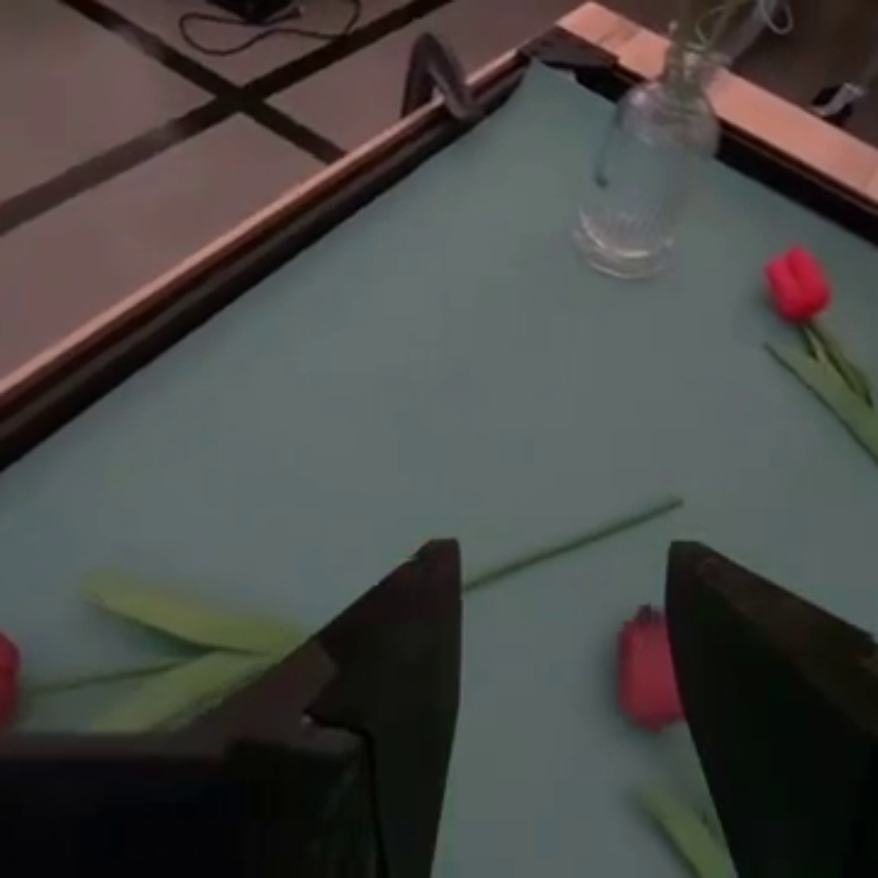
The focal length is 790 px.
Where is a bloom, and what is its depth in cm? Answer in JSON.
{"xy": [801, 291], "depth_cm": 48.2}
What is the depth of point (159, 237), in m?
1.59
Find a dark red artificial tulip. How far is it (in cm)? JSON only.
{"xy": [649, 691], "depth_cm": 31.2}
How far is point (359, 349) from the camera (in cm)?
41.2
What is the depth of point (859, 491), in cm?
42.5
